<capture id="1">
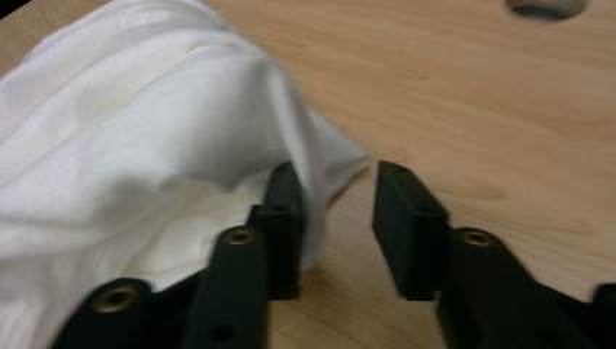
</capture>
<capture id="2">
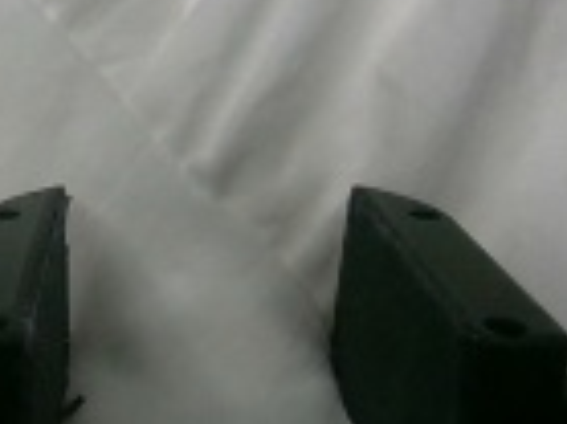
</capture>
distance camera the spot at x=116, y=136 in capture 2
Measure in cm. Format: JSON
{"result_cm": 15.1}
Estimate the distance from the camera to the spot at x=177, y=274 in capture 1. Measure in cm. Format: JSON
{"result_cm": 14.0}
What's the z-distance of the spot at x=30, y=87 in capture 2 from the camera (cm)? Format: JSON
{"result_cm": 15.4}
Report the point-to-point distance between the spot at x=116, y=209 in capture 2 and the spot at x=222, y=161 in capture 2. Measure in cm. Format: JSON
{"result_cm": 2.0}
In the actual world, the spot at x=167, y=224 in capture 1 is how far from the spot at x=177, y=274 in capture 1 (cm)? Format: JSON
{"result_cm": 2.4}
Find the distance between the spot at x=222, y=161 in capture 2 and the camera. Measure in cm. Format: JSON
{"result_cm": 14.9}
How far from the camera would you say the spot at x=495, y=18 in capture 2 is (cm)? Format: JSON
{"result_cm": 15.7}
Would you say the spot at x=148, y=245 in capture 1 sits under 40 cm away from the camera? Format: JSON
{"result": true}
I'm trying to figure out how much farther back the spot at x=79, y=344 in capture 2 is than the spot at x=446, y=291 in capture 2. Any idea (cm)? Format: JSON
{"result_cm": 4.0}
